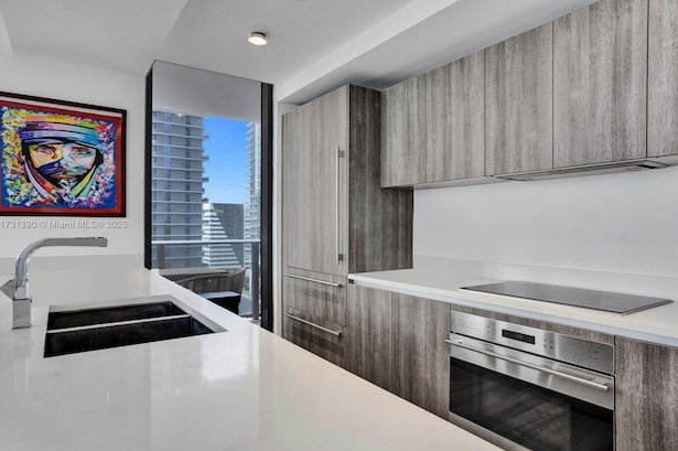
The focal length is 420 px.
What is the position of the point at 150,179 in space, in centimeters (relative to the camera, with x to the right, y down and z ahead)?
(-144, -35, 319)

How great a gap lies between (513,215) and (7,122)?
316 centimetres

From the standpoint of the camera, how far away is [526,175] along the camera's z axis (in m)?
2.13

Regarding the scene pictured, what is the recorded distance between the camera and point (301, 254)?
3.22 m

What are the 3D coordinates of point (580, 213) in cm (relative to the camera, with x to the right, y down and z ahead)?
(121, -6, 210)

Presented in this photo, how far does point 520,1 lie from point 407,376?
6.27 ft

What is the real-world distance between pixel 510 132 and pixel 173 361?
1.82 metres

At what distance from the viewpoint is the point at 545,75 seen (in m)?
1.91

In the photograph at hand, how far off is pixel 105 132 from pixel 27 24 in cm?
85

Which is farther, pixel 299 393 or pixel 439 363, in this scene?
pixel 439 363

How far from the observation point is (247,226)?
14.2ft

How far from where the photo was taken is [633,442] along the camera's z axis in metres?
1.34

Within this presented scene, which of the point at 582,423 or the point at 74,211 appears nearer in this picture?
the point at 582,423

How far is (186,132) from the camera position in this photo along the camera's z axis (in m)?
4.24

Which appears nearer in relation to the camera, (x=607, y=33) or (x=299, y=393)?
(x=299, y=393)

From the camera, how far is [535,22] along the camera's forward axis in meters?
2.15

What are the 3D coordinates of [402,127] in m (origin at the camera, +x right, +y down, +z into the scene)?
(0.41, -0.63, 2.68)

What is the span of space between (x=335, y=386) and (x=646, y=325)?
112cm

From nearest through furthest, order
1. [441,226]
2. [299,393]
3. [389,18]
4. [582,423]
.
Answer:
[299,393]
[582,423]
[389,18]
[441,226]

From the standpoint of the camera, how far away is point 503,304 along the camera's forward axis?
5.62 feet

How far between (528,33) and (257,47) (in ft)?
5.42

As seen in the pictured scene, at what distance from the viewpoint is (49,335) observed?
4.20 ft

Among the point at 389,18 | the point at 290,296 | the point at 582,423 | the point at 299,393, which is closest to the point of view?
the point at 299,393
